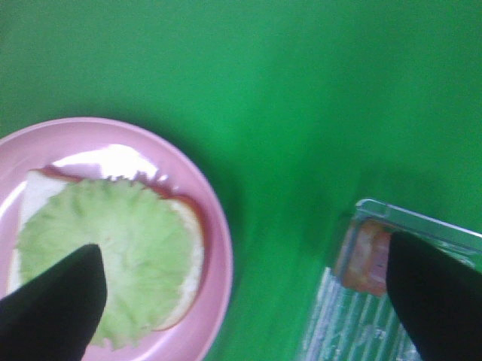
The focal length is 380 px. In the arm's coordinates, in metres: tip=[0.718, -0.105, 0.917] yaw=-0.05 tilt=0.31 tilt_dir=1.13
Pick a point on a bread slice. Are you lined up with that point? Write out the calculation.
Bread slice: at (44, 183)
Going straight down, the gripper lands at: (211, 195)
Gap right in the picture ≈ -0.114 m
Gap up in the picture ≈ 0.007 m
Picture right, in the arm's axes = (cos(yaw), sin(yaw)) = (cos(-0.05), sin(-0.05)) = (0.999, -0.050)
Picture up, in the arm's axes = (-sin(yaw), cos(yaw)) = (0.050, 0.999)
Move = gap right × picture right + gap up × picture up = -0.114 × (0.999, -0.050) + 0.007 × (0.050, 0.999) = (-0.114, 0.013) m
New position = tip + move = (0.718, -0.105) + (-0.114, 0.013) = (0.604, -0.092) m
Distance to move = √((-0.114)² + 0.013²) = 0.115 m
Lined up (within 0.02 m)? 0.115 ≥ 0.02, so no
